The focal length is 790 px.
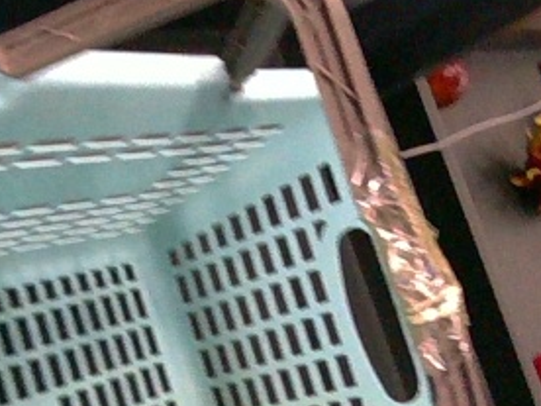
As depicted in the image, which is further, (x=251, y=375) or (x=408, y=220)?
(x=251, y=375)

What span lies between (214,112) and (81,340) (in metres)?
0.199

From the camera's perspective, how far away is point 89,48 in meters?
0.268

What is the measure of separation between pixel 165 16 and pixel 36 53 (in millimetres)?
48

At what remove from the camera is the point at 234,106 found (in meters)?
0.394

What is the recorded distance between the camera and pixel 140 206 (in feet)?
1.617

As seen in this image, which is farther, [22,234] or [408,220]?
[22,234]

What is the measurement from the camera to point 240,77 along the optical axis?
0.366 m

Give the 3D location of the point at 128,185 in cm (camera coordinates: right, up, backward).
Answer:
(-8.0, 1.1, -44.0)

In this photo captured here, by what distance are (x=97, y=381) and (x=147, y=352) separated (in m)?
0.049

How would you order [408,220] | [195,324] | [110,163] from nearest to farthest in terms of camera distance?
[408,220], [110,163], [195,324]

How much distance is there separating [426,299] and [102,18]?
14.0 cm

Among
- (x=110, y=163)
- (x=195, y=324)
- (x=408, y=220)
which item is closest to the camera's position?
(x=408, y=220)

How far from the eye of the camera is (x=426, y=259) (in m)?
0.228

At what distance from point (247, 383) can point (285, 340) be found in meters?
0.047

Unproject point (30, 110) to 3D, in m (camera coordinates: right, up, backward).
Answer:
(-0.094, 0.037, -0.301)

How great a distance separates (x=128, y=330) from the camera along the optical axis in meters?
0.528

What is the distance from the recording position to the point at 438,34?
0.755 meters

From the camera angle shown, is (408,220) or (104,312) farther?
(104,312)

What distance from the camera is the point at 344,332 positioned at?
48.0cm

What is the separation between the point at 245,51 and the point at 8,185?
128 mm

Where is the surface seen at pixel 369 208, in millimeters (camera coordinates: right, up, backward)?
(30, -2, -235)

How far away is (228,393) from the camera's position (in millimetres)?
536
